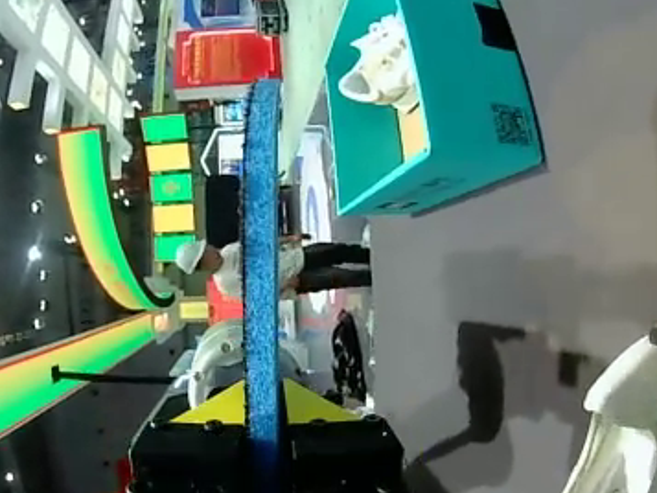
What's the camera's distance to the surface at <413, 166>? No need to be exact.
The depth of the surface at <413, 166> is 359 mm.
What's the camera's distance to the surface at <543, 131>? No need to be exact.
The depth of the surface at <543, 131> is 345 mm.
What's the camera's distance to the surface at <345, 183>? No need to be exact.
The depth of the surface at <345, 183> is 684 mm.
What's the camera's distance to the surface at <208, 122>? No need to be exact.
The depth of the surface at <208, 122> is 7676 mm.
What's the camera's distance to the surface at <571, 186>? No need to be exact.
The depth of the surface at <571, 186> is 318 mm.
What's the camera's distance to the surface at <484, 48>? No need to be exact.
The depth of the surface at <484, 48> is 347 mm.
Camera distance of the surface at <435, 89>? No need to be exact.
From the lens, the surface at <435, 89> is about 327 mm away.
